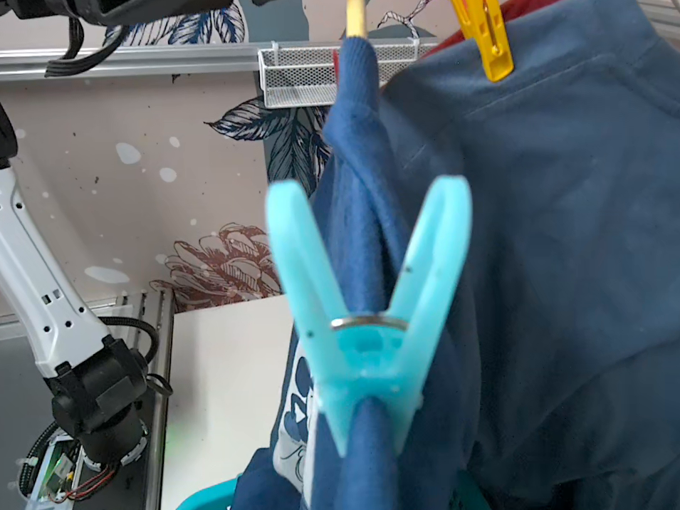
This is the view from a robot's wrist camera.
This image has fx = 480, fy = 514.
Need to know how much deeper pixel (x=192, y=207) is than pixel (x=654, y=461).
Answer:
Roughly 0.479 m.
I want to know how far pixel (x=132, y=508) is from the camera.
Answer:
About 0.528 m from the camera.
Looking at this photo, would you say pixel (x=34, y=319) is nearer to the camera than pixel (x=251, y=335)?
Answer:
yes
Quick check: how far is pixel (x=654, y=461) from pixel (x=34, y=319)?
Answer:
I get 0.552 m.
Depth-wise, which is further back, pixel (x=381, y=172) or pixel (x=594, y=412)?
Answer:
Pixel (x=594, y=412) is the farther one.
